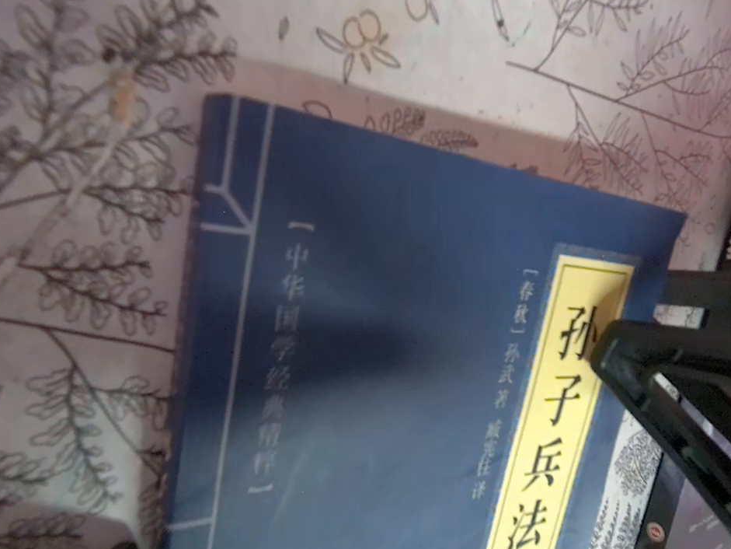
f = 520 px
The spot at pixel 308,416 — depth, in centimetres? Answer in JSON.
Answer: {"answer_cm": 10.2}
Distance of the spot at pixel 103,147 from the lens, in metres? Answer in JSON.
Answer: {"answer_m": 0.078}
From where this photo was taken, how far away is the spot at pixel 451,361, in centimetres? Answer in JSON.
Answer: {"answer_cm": 12.0}
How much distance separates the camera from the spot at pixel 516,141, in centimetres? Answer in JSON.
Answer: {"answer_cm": 12.9}
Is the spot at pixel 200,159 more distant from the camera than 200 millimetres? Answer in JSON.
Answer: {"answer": false}
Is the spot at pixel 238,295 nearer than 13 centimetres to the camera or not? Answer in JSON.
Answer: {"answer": true}
